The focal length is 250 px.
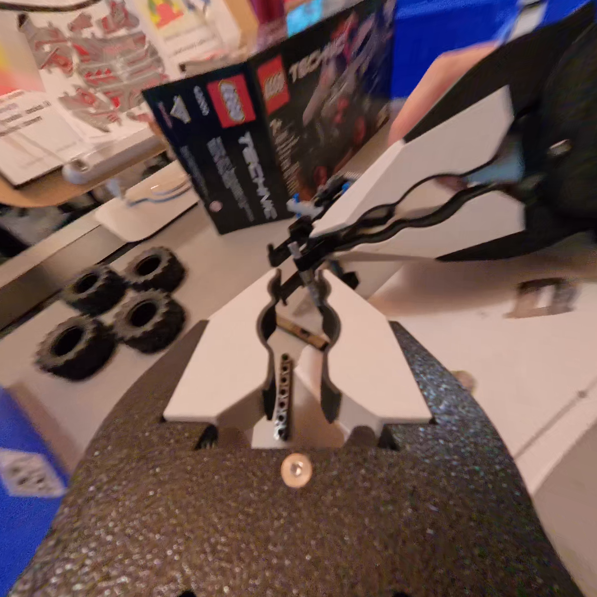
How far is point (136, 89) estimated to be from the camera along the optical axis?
0.802ft

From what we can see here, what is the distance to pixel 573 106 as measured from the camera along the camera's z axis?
9.8cm

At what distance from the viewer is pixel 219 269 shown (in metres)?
0.264

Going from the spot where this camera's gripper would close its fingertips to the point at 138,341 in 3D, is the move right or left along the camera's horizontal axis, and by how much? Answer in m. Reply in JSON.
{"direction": "left", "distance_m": 0.129}

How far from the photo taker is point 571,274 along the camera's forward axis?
0.581 feet

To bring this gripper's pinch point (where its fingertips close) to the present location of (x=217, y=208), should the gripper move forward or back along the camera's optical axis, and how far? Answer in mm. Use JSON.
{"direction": "forward", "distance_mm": 120}

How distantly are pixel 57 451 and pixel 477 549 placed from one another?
0.850 feet

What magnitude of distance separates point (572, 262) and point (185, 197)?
0.430m

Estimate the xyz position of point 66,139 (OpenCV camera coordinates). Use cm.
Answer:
(-20.7, -14.2, 22.3)

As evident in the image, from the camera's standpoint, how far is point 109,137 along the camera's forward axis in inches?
8.98

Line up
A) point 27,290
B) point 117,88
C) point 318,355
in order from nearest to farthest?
point 318,355, point 117,88, point 27,290

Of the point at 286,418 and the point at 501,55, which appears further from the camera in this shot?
the point at 286,418

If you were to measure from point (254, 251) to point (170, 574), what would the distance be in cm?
25.2

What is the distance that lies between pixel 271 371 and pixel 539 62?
0.505 ft

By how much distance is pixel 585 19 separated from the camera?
9.0cm

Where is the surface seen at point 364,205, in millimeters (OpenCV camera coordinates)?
(34, -48, 129)

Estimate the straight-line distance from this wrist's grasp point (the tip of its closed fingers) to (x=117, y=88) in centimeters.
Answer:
26.7

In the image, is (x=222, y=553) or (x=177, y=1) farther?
(x=177, y=1)

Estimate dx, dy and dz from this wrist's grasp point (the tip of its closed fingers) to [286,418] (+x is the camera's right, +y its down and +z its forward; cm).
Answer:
(-0.7, 9.0, 0.6)

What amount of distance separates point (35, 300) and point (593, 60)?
18.76 inches

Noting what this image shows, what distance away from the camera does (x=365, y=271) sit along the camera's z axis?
0.223 meters

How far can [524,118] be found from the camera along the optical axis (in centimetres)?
10.8

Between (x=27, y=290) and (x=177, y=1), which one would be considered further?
(x=27, y=290)

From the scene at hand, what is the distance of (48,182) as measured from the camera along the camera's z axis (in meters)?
0.226

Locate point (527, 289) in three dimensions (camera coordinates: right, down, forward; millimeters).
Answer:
(148, -6, 162)

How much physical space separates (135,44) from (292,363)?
0.329m

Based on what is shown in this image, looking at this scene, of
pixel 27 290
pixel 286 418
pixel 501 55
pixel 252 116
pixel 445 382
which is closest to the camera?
pixel 445 382
